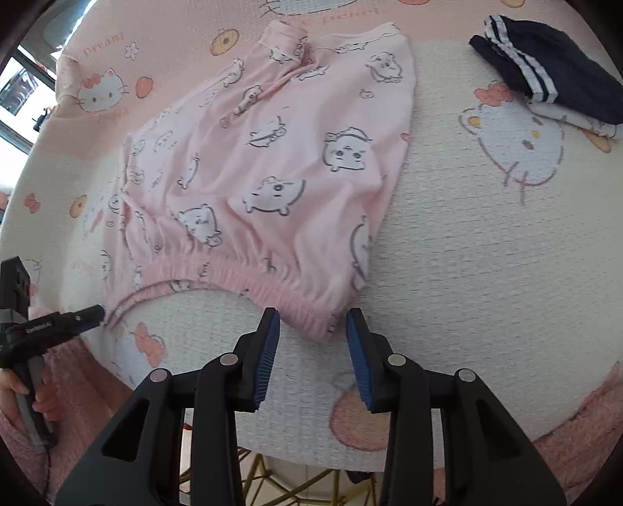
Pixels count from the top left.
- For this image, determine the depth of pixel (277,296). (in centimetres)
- 13.4 centimeters
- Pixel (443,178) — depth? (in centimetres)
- 13.3 centimeters
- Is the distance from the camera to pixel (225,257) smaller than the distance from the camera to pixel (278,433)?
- no
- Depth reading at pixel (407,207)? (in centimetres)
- 13.6 centimeters
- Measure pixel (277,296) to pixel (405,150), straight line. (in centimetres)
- 12.7 centimeters
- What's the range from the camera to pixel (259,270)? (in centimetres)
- 14.3 centimeters
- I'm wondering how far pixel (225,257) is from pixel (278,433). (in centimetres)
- 12.3 centimeters
